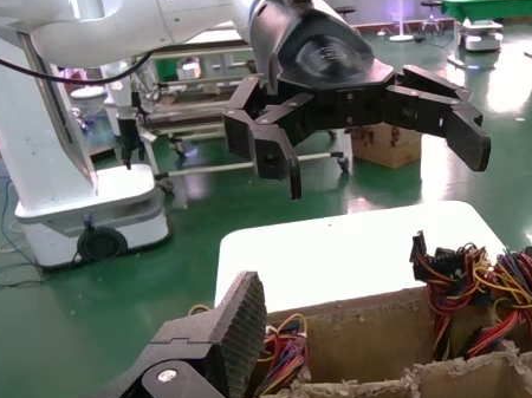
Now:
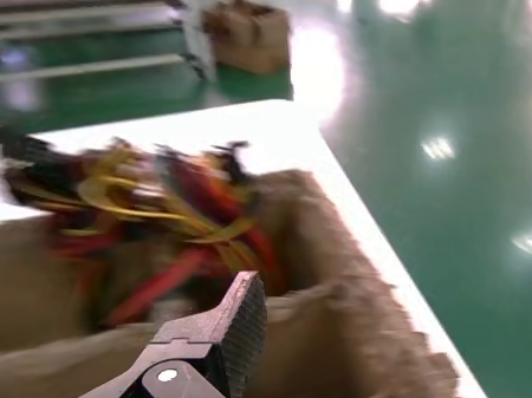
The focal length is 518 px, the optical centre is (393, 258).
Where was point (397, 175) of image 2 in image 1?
hidden
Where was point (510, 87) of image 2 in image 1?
out of view
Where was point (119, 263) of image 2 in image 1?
[457, 308]
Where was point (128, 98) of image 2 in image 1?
[282, 188]
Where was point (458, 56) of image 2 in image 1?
out of view
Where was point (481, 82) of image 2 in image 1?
out of view
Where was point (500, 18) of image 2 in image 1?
out of view
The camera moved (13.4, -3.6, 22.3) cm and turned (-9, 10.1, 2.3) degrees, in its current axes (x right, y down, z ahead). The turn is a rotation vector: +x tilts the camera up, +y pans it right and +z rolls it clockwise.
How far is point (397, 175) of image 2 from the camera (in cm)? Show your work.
In image 1: hidden, so can't triangulate
Depth ≈ 213.1 cm
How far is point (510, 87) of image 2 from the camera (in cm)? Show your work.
In image 1: out of view, so can't triangulate
Depth ≈ 277.4 cm
